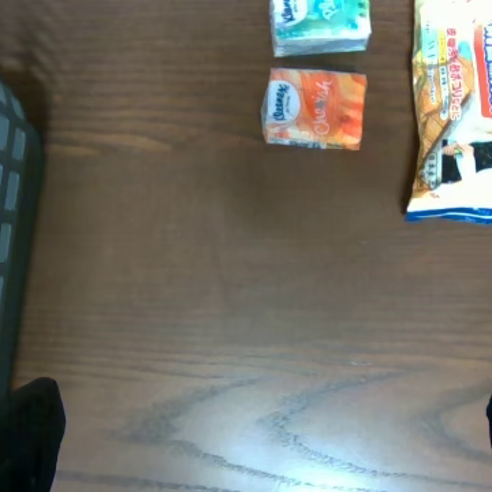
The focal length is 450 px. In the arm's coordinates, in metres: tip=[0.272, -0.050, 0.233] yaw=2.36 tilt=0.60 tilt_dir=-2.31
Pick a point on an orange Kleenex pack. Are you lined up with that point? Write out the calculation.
Orange Kleenex pack: at (315, 97)
Where the gripper would land if lowered straight down: (278, 337)
Error right in the picture ≈ 0.026 m
Error up in the picture ≈ 0.174 m
Picture right, in the arm's axes = (cos(yaw), sin(yaw)) = (cos(2.36), sin(2.36)) = (-0.710, 0.704)
Picture up, in the arm's axes = (-sin(yaw), cos(yaw)) = (-0.704, -0.710)
Move = error right × picture right + error up × picture up = 0.026 × (-0.710, 0.704) + 0.174 × (-0.704, -0.710) = (-0.141, -0.105) m
Goal = tip + move = (0.272, -0.050) + (-0.141, -0.105) = (0.131, -0.155) m
Length of the move = √((-0.141)² + (-0.105)²) = 0.176 m
Lined up (within 0.02 m)? 0.176 ≥ 0.02, so no
